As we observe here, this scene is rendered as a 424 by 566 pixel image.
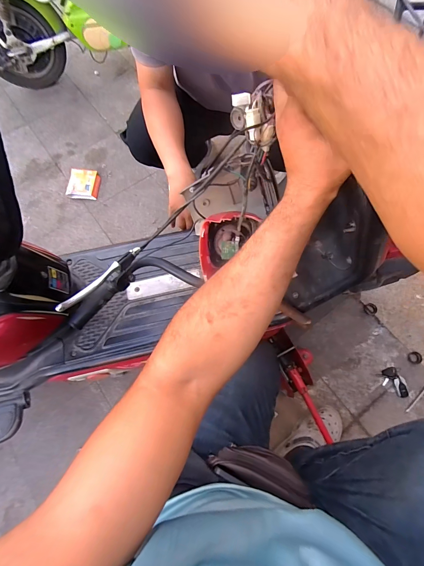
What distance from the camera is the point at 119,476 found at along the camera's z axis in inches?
8.43

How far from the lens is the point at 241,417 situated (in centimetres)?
61.5

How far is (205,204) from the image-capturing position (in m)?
0.571

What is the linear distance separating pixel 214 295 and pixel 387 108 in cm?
20.8

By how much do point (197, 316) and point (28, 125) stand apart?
151.5cm

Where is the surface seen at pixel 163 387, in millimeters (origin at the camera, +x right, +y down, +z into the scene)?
(-48, 104, 280)

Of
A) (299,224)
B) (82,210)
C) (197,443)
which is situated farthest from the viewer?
(82,210)

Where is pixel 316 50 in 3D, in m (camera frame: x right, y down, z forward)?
(0.061, -0.135, 0.164)

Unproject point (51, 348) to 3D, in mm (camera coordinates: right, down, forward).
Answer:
(-344, 140, 604)

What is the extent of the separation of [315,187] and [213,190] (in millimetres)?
312

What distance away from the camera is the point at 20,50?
120.9 centimetres

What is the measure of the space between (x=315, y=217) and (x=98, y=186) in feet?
3.669

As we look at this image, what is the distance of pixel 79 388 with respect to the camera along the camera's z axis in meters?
0.911

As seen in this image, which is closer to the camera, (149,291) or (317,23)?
(317,23)

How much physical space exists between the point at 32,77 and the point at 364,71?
1.707 meters

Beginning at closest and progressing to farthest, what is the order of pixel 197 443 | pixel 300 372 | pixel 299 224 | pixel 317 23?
1. pixel 317 23
2. pixel 299 224
3. pixel 197 443
4. pixel 300 372

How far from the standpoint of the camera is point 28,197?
1162mm

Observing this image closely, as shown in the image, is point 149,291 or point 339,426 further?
point 339,426

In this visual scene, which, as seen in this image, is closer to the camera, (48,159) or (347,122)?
(347,122)

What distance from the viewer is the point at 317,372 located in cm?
94.0

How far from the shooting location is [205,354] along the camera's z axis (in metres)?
0.296

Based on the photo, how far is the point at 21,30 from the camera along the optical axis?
1.168 m

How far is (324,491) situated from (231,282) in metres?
0.460
